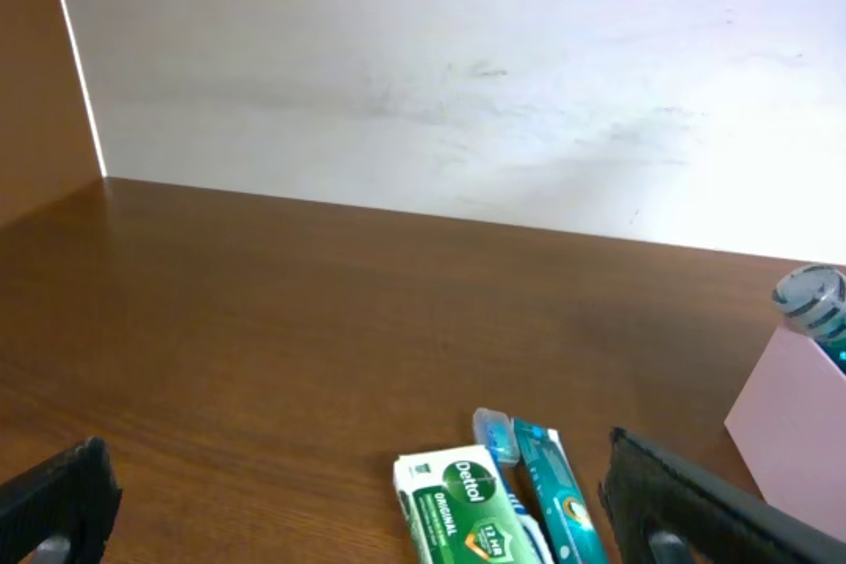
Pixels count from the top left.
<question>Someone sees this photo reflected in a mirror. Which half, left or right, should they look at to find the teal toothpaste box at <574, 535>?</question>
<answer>left</answer>
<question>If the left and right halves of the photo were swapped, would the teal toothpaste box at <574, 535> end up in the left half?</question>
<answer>yes</answer>
